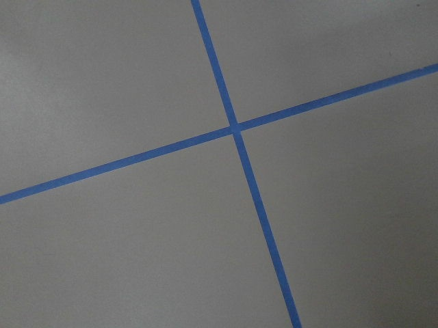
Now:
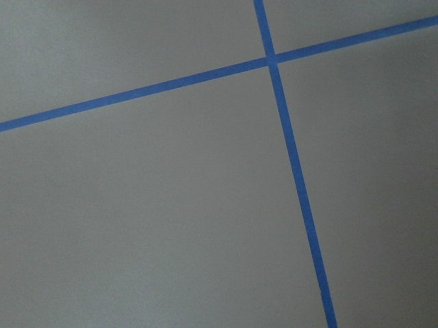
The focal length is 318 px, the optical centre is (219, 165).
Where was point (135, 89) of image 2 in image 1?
[114, 161]
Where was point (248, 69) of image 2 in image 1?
[214, 138]
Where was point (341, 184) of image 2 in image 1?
[306, 236]
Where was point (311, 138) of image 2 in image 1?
[275, 196]
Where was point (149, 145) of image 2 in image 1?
[129, 211]
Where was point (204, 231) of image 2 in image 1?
[184, 289]
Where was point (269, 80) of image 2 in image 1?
[234, 146]
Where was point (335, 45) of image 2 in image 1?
[289, 112]
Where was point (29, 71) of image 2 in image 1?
[17, 150]
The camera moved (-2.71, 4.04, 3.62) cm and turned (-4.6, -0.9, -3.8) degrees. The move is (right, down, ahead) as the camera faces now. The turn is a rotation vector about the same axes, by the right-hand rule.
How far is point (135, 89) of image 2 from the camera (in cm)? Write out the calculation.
In image 1: (114, 161)
Lens distortion: small
Corrected for the turn = (114, 161) rotated by (4.6, 0.9, 3.8) degrees = (120, 129)
Disparity in y = 129 − 89 = 40 px
Pixels from centre = 129 − 165 = -36 px
Depth = (focal length × move down − pixels from centre × move ahead) ÷ disparity = (318 × 4.04 − (-36) × 3.62) ÷ 40 = (1284.72 − (-130.32)) ÷ 40 = 1415.04 ÷ 40 = 35.4 cm
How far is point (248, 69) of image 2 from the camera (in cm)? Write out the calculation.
In image 1: (214, 138)
Lens distortion: small
Corrected for the turn = (214, 138) rotated by (4.6, 0.9, 3.8) degrees = (222, 112)
Disparity in y = 112 − 69 = 43 px
Pixels from centre = 112 − 165 = -53 px
Depth = (focal length × move down − pixels from centre × move ahead) ÷ disparity = (318 × 4.04 − (-53) × 3.62) ÷ 43 = (1284.72 − (-191.86)) ÷ 43 = 1476.58 ÷ 43 = 34.3 cm
